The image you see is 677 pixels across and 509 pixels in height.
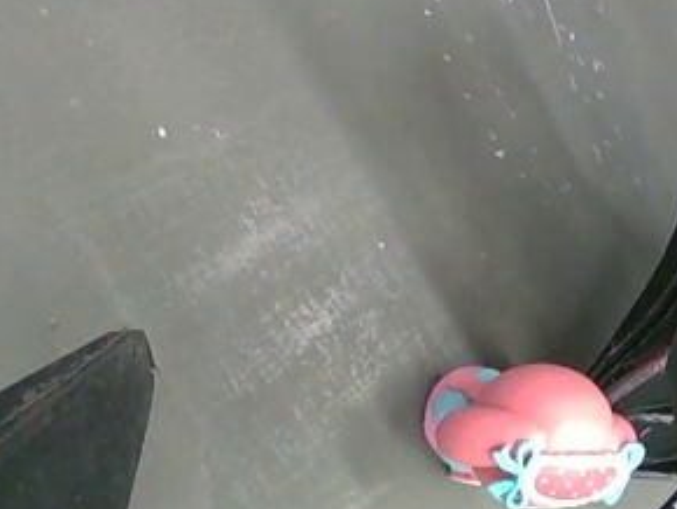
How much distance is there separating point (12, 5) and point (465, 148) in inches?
5.55

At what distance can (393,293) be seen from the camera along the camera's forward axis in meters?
0.28

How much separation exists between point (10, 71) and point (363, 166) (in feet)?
0.34

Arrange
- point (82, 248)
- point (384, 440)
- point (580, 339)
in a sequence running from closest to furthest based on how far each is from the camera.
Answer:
point (82, 248) < point (384, 440) < point (580, 339)

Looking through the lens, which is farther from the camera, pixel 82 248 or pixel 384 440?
pixel 384 440

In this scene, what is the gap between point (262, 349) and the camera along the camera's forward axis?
26.0cm

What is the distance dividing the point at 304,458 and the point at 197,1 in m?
0.14

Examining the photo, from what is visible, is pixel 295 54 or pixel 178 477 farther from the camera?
pixel 295 54

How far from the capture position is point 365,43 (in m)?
0.29

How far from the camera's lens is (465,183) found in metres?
0.29

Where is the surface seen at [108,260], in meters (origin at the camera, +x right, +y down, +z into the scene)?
(-0.060, 0.002, 0.246)

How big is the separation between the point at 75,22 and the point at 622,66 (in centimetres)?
19.2

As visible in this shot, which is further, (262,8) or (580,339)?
(580,339)

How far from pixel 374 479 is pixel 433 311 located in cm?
5.4

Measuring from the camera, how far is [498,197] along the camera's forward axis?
0.30 m

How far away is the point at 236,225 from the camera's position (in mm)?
261

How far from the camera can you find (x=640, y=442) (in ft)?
0.88

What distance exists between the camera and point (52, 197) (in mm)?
242

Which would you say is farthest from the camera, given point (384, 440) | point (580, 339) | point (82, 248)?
point (580, 339)

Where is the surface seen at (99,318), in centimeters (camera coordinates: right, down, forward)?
(-6.2, 1.7, 24.3)

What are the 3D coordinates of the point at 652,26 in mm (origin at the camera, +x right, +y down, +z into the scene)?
(120, -87, 338)

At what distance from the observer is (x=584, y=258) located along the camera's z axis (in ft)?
1.02

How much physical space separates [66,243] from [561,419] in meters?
0.14
